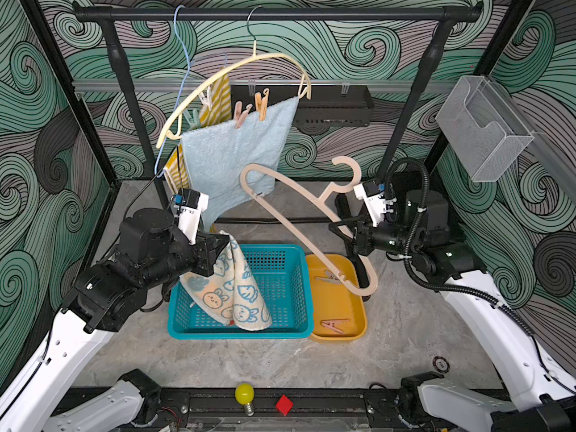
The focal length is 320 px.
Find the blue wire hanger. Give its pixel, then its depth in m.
(173, 112), 0.553 m
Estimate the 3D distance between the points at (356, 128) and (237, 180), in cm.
52.9
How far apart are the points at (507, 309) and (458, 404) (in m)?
0.202
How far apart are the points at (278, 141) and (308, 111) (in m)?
0.096
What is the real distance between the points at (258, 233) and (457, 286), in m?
0.661
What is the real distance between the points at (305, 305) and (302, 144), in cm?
59.6
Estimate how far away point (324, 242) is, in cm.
105.7
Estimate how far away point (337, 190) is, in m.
0.700
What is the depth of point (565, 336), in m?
0.709
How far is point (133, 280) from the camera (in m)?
0.459
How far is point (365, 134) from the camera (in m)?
1.134
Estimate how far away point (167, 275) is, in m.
0.508
